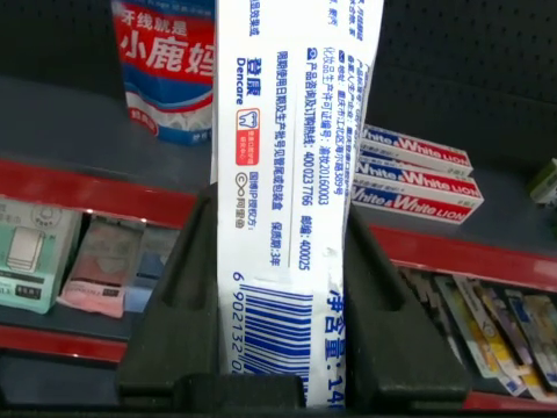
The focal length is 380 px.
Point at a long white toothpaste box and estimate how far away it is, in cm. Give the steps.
Location: (397, 187)
Opposite edges: (413, 214), (422, 169)
Span in the image = sqrt((422 - 413)^2 + (214 - 169)^2) = 46 px
True span: about 5.1 cm
Depth = focal length * true span / span in the image = 380 * 5.1 / 46 = 42.1 cm
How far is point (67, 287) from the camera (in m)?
0.708
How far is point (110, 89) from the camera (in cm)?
49.3
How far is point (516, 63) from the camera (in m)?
0.585
